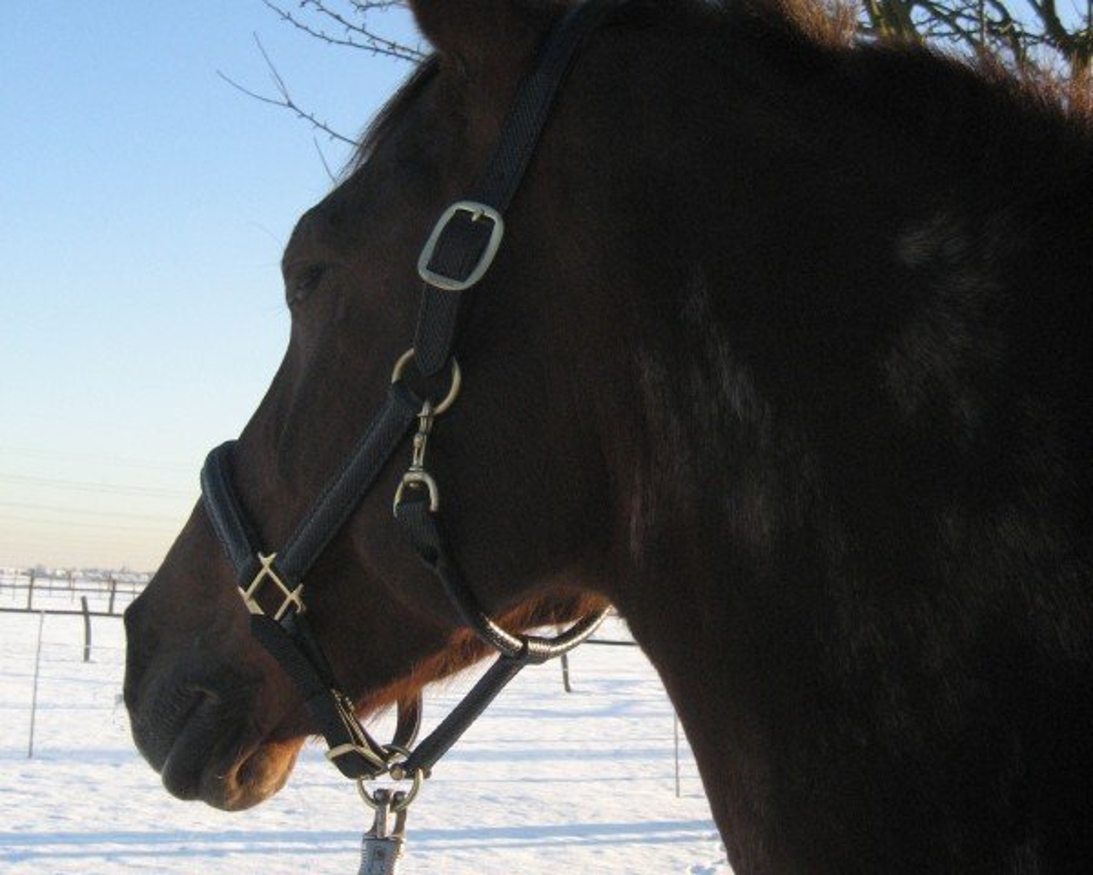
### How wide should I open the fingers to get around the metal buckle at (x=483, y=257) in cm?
About 4 cm

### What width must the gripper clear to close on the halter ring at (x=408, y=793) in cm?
About 5 cm

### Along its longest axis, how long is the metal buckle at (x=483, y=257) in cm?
About 6 cm

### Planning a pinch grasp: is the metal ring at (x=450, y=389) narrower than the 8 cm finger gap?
Yes

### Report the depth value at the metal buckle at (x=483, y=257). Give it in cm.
About 105 cm

